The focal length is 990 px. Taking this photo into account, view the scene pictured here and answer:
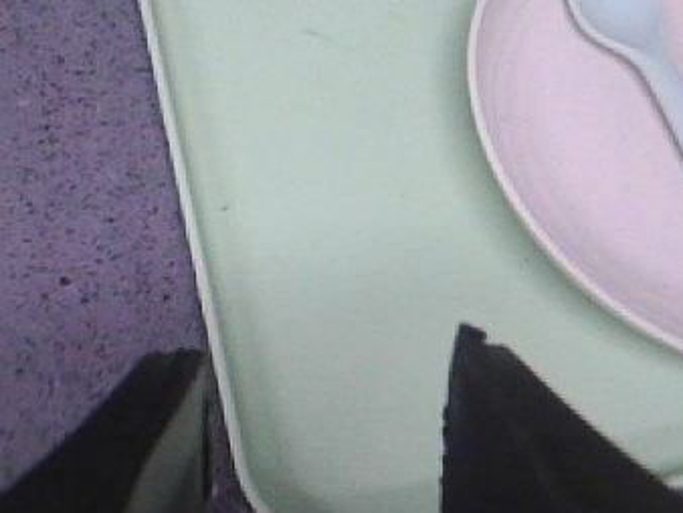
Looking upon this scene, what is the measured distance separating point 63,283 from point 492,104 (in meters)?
0.152

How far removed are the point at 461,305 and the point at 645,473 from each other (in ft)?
0.772

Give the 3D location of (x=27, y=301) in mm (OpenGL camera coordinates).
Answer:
(-96, -14, -304)

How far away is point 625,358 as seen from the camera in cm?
32.5

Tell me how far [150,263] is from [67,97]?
0.067 meters

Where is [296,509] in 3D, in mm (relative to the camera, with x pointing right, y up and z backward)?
(-13, -72, -288)

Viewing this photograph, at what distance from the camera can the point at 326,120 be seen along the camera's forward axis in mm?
343

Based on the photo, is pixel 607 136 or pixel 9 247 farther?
pixel 607 136

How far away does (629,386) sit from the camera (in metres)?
0.321

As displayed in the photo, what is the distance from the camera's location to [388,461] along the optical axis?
30.0 centimetres

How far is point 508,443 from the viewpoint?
9.7 cm

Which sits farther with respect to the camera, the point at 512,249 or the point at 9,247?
the point at 512,249

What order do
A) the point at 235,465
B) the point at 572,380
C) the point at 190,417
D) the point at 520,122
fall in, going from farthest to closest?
1. the point at 520,122
2. the point at 572,380
3. the point at 235,465
4. the point at 190,417

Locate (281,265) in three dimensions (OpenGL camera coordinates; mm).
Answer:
(-19, -3, -320)

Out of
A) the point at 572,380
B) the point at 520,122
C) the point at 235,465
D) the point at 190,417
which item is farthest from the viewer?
the point at 520,122

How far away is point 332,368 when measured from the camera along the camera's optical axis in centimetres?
30.9

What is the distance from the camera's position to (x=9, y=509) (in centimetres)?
8.1

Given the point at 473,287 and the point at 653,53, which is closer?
the point at 473,287

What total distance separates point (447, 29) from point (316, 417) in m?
0.155

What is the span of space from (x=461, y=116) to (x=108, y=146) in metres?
0.124

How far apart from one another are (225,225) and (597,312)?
125 millimetres

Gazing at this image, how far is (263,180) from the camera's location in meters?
0.330

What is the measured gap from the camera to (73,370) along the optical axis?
29.8 centimetres
